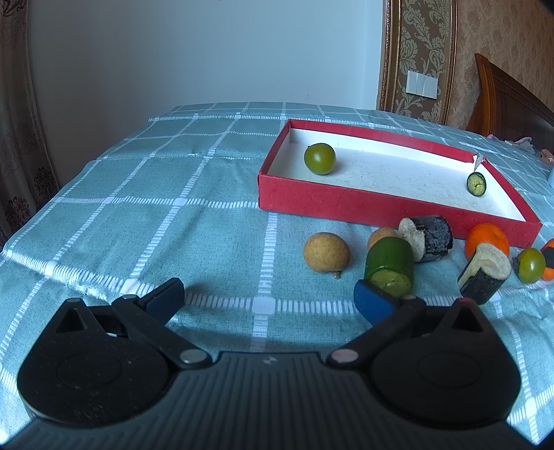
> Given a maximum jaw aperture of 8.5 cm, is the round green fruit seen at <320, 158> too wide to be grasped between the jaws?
no
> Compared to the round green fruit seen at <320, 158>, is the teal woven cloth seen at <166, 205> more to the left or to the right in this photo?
left
